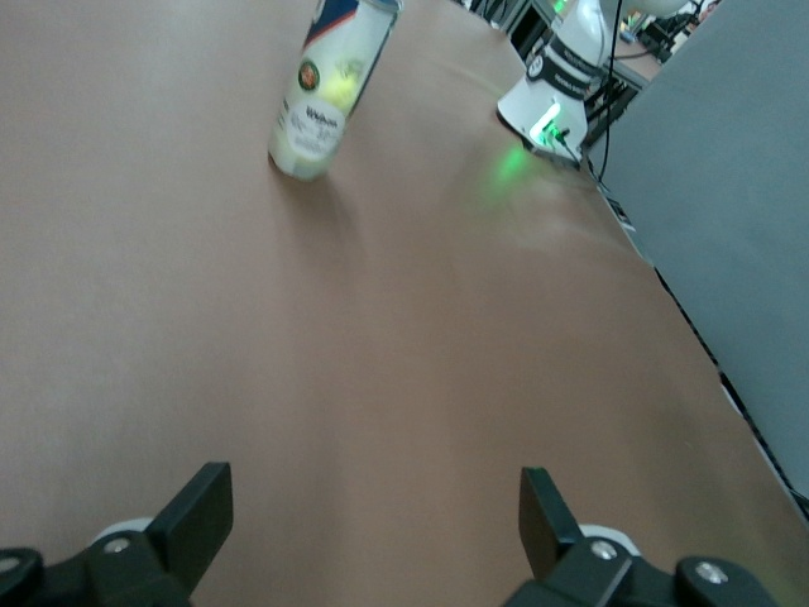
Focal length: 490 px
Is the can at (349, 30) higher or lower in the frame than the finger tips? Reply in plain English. In the frame, the can at (349, 30) appears higher than the finger tips.
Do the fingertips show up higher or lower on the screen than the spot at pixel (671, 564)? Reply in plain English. The fingertips are higher in the image.
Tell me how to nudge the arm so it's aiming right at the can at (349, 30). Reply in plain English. Translate 4.5 cm left and 29.3 cm up.
